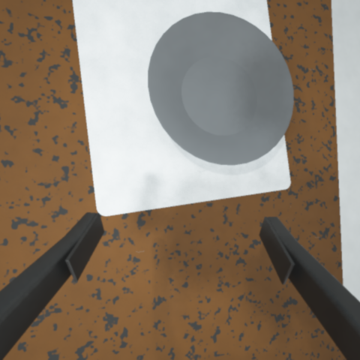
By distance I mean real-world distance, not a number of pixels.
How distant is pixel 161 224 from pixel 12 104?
0.545 feet

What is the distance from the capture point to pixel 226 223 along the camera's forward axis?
0.189 meters

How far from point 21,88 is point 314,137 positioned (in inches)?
11.98

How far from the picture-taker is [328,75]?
21.7 centimetres

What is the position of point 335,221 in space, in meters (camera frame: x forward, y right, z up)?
(0.210, 0.190, -0.051)

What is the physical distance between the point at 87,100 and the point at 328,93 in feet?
0.908

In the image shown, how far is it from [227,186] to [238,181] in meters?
0.013

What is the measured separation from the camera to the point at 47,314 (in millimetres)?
160

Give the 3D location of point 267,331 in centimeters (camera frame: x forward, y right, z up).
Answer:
(19.1, 9.7, -16.4)

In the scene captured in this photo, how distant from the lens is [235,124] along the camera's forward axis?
19.0cm

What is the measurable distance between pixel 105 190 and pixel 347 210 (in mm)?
1735

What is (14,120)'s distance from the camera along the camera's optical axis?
0.163m

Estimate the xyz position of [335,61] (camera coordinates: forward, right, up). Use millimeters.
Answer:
(1319, 1187, 904)

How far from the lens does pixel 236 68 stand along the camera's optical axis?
19.3 cm

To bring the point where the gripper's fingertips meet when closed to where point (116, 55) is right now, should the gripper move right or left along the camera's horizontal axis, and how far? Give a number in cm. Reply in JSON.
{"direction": "left", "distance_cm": 6.2}

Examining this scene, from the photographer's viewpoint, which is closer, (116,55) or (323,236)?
(116,55)

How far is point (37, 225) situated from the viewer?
6.38 inches

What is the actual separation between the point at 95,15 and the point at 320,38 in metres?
0.260

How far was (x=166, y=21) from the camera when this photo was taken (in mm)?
187

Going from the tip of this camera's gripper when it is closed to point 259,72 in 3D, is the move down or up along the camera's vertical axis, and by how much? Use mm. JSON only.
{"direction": "up", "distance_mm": 141}

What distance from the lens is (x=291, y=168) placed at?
0.204 m

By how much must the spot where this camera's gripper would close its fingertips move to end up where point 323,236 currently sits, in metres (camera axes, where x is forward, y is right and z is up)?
(0.105, 0.170, -0.043)
